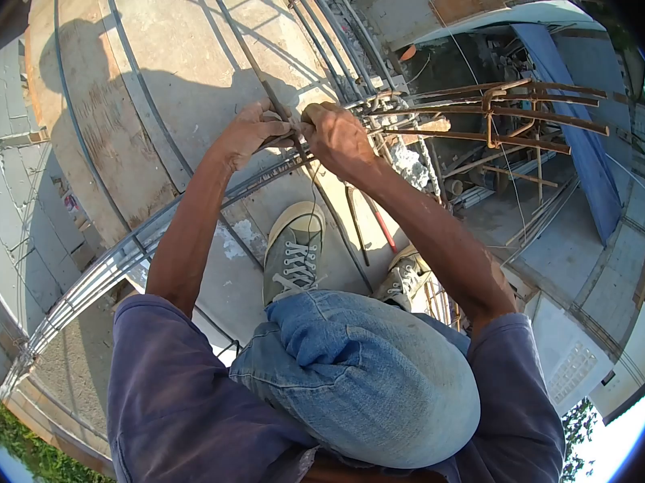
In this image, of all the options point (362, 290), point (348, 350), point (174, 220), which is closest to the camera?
point (348, 350)

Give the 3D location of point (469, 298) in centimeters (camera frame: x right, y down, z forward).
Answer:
(16.8, 6.4, 24.2)

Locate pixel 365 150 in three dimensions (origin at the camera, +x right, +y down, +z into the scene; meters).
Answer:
(0.053, -0.112, 0.288)

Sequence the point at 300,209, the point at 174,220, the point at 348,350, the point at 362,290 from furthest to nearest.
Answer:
1. the point at 362,290
2. the point at 300,209
3. the point at 174,220
4. the point at 348,350

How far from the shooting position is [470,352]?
8.57 inches

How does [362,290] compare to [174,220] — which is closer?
[174,220]

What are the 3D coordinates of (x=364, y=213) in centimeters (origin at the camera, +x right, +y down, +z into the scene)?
(8.6, -5.7, 50.0)

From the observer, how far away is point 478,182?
16.339ft

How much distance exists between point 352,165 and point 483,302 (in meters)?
0.223

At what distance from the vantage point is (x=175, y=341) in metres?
0.197

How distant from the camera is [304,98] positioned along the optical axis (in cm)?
39.0

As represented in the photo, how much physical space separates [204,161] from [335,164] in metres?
0.169

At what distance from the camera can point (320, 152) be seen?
0.300 m

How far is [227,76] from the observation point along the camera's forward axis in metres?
0.342

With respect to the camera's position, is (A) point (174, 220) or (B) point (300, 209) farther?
(B) point (300, 209)

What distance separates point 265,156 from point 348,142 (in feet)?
0.656

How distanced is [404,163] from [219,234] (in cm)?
40.5

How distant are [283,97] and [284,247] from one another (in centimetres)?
27.2

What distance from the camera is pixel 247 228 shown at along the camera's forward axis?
460mm

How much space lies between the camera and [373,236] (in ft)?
1.725

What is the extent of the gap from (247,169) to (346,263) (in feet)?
0.933

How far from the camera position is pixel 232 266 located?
487 millimetres
